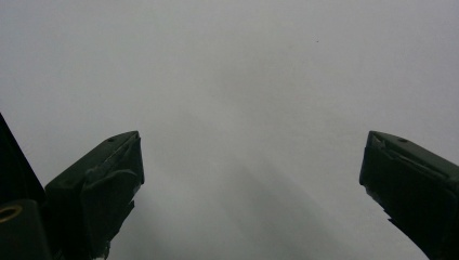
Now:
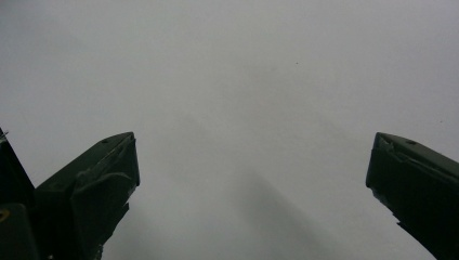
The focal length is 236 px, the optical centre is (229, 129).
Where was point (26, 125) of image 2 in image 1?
[18, 94]
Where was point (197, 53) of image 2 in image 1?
[208, 25]
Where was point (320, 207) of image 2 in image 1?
[335, 200]
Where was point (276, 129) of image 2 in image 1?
[292, 113]
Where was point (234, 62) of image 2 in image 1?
[248, 37]
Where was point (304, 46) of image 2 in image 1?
[326, 23]
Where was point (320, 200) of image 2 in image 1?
[336, 193]
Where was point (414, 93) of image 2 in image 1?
[444, 82]
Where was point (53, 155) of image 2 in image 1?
[48, 129]
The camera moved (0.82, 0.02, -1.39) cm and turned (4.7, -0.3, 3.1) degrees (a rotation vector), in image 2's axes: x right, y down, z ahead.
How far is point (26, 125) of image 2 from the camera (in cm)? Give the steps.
Match in image 1: (18, 94)
Lens distortion: small
Without the rotation = (18, 94) rotated by (-4.7, 0.3, -3.1) degrees = (21, 125)
Parallax in x = 21 - 26 = -5 px, too small to triangulate
Depth by eye ≈ 18.6 cm
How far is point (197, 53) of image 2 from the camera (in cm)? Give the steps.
Match in image 1: (208, 25)
Lens distortion: small
Without the rotation = (208, 25) rotated by (-4.7, 0.3, -3.1) degrees = (205, 49)
Parallax in x = 205 - 197 = 8 px, too small to triangulate
Depth by eye ≈ 21.4 cm
